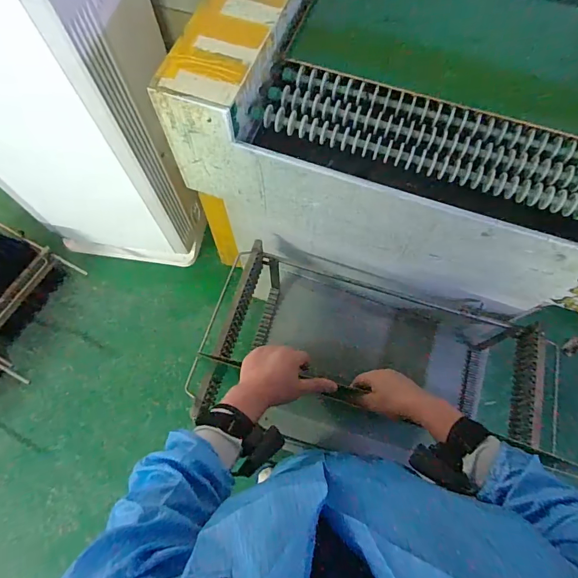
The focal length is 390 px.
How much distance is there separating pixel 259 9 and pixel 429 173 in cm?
41.6

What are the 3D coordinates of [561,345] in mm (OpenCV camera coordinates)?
(771, 160, 1093)

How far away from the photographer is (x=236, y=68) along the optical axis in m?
0.66

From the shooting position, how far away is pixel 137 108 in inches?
40.80

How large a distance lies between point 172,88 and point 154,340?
1.22m

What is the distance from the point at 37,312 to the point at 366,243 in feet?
4.93

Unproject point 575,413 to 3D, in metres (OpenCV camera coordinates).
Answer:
(0.839, 0.364, 1.126)

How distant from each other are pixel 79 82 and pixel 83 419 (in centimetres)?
123.6

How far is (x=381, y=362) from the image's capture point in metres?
1.16

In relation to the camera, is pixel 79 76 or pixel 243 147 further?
pixel 79 76

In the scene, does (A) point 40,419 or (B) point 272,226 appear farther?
(A) point 40,419

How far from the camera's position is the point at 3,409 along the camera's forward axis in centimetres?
155.1

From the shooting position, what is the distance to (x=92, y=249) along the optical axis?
177.1 cm

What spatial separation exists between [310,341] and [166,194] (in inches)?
27.41

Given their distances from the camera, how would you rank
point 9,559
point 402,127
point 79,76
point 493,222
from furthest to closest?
point 9,559, point 79,76, point 402,127, point 493,222

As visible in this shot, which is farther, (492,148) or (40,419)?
(40,419)

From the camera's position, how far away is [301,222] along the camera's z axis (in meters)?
0.86

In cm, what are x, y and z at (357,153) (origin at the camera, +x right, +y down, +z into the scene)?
(12.6, -24.7, 72.1)

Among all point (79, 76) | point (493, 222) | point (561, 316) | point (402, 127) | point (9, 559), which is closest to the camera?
point (493, 222)

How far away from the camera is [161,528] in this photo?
1.224 ft

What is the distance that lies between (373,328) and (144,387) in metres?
0.98

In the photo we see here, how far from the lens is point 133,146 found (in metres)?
1.09

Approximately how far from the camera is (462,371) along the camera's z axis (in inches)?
42.45
